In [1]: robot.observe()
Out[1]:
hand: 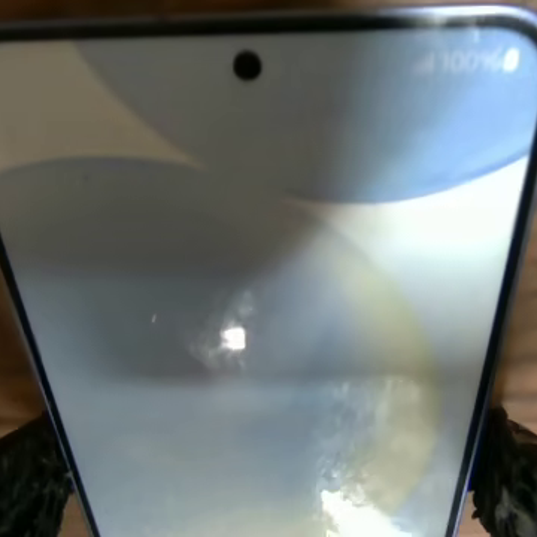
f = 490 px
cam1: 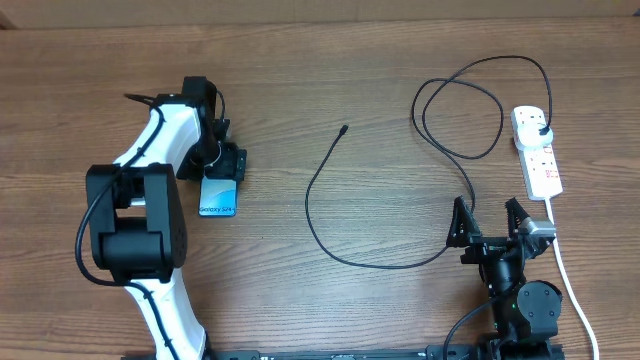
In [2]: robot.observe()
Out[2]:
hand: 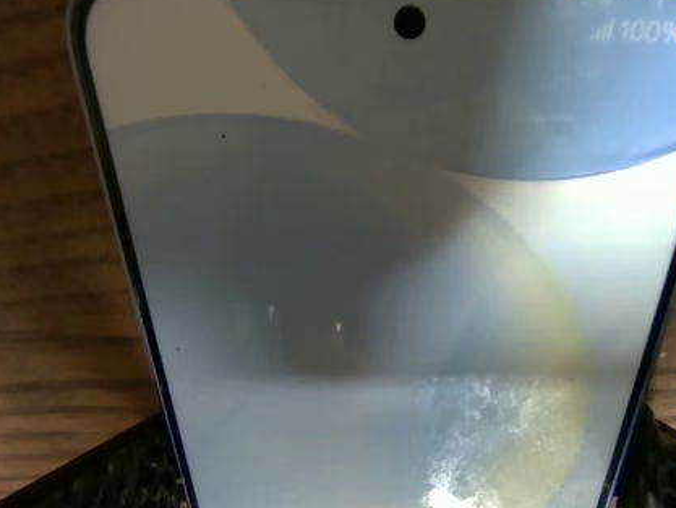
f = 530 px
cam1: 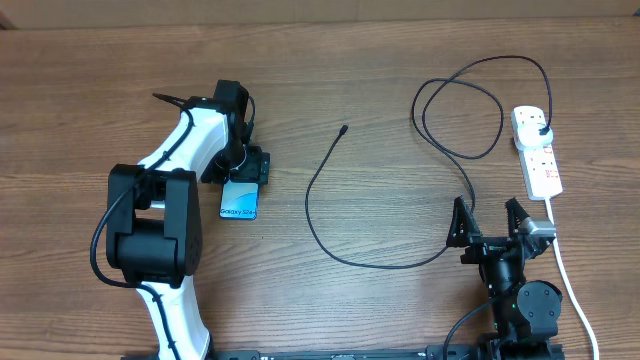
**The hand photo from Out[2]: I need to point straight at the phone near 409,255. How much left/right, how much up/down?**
right 0.00m, then up 0.04m

